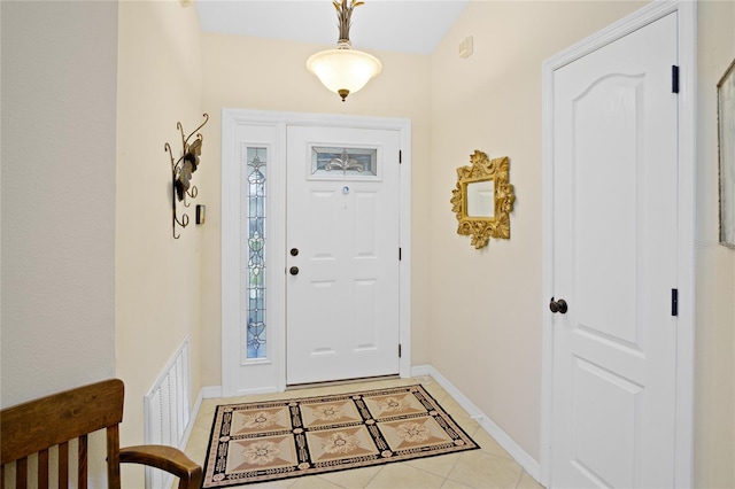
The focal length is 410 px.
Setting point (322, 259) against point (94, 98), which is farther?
point (322, 259)

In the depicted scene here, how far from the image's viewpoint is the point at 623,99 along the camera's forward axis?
161 cm

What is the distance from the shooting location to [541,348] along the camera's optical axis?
6.92ft

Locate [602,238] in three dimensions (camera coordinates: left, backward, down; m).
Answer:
(-0.99, -1.72, -0.03)

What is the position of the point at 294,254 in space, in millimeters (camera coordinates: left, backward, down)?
(578, -3221, 77)

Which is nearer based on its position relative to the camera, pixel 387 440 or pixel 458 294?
pixel 387 440

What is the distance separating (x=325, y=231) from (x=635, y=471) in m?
2.41

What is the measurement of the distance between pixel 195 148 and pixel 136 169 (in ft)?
2.48

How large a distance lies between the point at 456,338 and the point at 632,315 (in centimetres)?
160

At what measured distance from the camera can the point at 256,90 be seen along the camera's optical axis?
124 inches

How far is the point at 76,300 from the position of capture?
3.83 ft

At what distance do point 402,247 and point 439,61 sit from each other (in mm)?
1556

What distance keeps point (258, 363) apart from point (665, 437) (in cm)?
259

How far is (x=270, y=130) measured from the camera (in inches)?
124

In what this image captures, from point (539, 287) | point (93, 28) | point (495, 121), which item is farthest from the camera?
point (495, 121)

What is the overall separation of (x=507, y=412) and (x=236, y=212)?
2313mm

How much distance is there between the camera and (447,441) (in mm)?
2465

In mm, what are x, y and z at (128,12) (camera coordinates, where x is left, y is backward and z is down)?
(814, -1382, -791)

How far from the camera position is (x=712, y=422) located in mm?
1293

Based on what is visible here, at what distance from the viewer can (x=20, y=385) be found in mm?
1060

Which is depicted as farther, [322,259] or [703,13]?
[322,259]

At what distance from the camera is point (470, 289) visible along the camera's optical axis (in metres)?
2.87

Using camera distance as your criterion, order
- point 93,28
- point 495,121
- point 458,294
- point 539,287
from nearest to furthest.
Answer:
point 93,28
point 539,287
point 495,121
point 458,294
